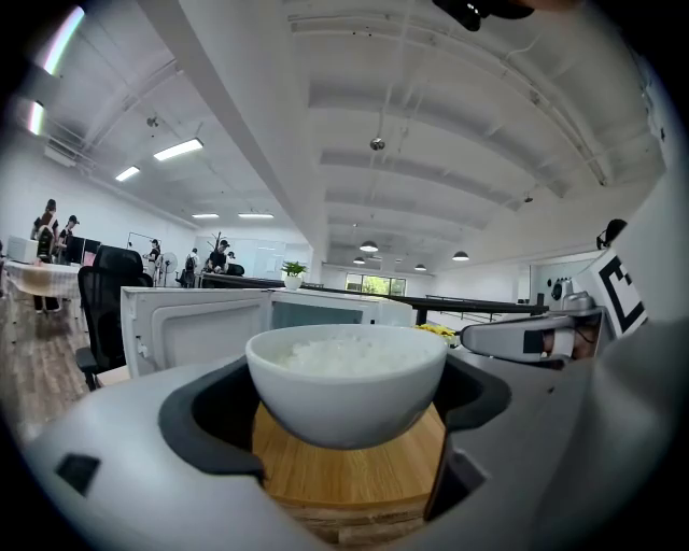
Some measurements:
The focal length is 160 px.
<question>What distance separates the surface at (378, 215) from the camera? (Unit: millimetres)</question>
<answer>About 4818 millimetres</answer>
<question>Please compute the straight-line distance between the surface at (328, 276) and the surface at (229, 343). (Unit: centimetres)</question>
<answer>About 593.8 centimetres</answer>
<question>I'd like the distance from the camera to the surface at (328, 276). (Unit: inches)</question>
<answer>About 245.0 inches</answer>
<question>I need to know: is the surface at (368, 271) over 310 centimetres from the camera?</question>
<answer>Yes</answer>
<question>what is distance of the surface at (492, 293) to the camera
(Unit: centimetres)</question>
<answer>About 415.3 centimetres</answer>
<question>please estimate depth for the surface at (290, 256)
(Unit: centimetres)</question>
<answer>About 510.4 centimetres</answer>
